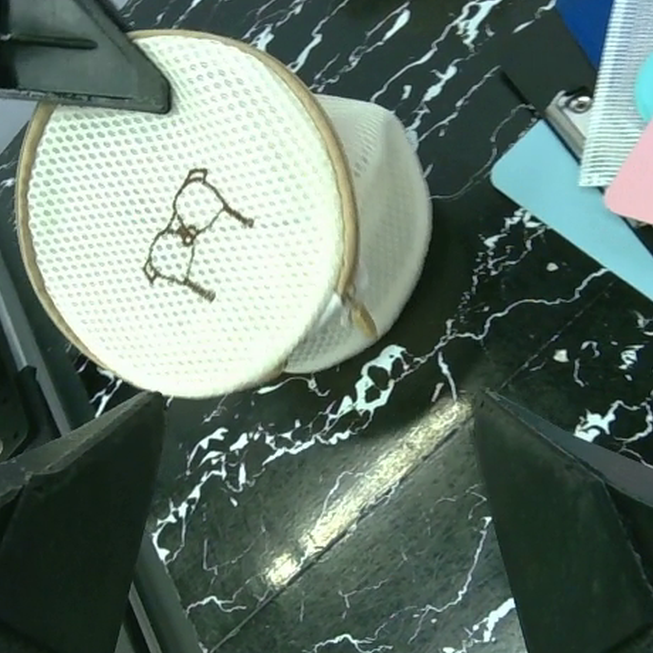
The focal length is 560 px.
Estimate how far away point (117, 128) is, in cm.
24.0
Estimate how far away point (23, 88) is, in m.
0.233
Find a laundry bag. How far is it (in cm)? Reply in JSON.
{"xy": [232, 240], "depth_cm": 23.7}
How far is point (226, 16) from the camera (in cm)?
50.4
